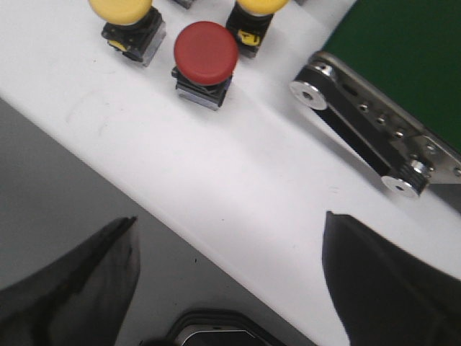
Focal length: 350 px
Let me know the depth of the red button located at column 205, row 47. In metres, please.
Roughly 0.210 m.
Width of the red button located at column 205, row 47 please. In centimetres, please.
Roughly 3.8 cm.
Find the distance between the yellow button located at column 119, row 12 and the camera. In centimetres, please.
Roughly 20.6 cm.
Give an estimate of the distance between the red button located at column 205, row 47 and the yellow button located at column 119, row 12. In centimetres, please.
Roughly 5.3 cm.
